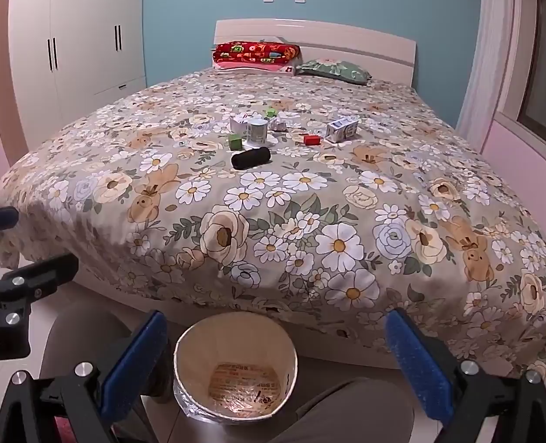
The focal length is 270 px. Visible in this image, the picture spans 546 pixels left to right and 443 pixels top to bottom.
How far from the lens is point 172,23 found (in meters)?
2.036

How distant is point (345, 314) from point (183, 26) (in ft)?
9.374

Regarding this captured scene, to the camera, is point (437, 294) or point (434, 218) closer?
point (437, 294)

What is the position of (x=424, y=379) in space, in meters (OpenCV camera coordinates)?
(0.054, 0.055, 0.072)

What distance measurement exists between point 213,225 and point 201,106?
0.708 meters

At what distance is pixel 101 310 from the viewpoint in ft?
1.260

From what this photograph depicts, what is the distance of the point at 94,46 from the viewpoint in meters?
1.597

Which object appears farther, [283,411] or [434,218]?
[283,411]

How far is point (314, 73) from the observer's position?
180.0 cm

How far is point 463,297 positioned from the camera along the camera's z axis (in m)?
0.342

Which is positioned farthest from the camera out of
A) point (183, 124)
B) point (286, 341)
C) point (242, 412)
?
point (183, 124)

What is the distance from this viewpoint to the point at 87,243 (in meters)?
0.478

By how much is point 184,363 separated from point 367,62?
235.9 centimetres

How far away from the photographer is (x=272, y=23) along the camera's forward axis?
1885 millimetres

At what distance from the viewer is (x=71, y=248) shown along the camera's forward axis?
1.700 ft

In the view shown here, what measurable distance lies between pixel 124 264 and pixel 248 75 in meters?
1.656

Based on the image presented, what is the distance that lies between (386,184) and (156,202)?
1.446ft

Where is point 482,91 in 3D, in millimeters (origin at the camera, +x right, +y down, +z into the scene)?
(1600, -1046, 1415)

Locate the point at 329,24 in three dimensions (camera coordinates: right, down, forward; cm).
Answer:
(46.6, -168.1, 178.8)

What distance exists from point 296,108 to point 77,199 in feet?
2.642

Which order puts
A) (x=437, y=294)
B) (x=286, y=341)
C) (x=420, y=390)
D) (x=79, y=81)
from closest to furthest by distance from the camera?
(x=420, y=390) < (x=437, y=294) < (x=286, y=341) < (x=79, y=81)

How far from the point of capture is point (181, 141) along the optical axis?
659 millimetres

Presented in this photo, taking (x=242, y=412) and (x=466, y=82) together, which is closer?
(x=242, y=412)
